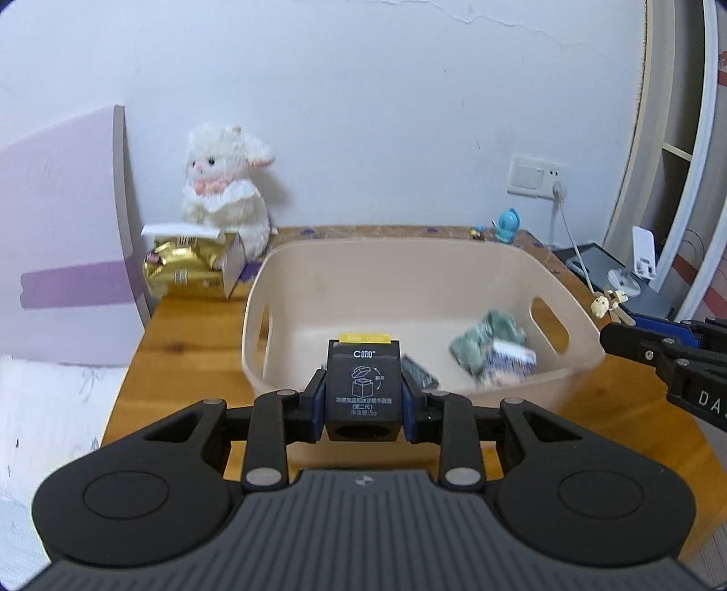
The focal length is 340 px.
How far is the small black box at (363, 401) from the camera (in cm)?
14.7
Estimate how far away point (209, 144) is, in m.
0.45
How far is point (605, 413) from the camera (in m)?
0.32
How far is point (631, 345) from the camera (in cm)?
14.2
